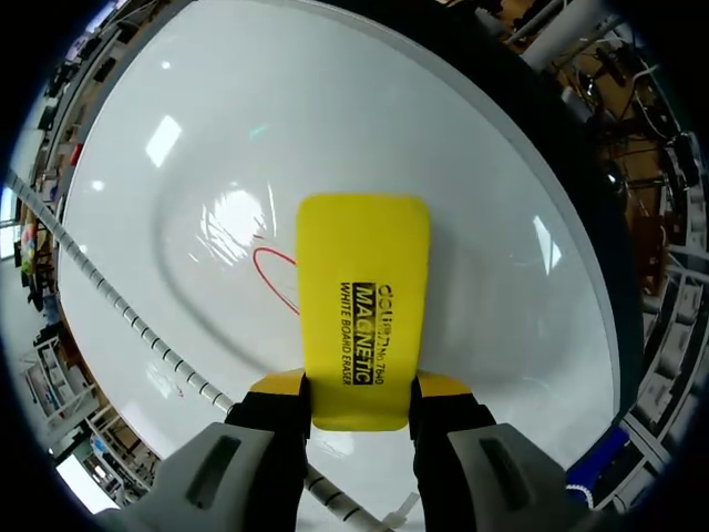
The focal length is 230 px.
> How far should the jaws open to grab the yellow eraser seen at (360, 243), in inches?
roughly 1.7in
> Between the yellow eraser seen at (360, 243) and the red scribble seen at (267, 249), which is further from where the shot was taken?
the red scribble
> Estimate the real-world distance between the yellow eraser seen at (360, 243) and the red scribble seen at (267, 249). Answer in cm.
roughly 6.0cm
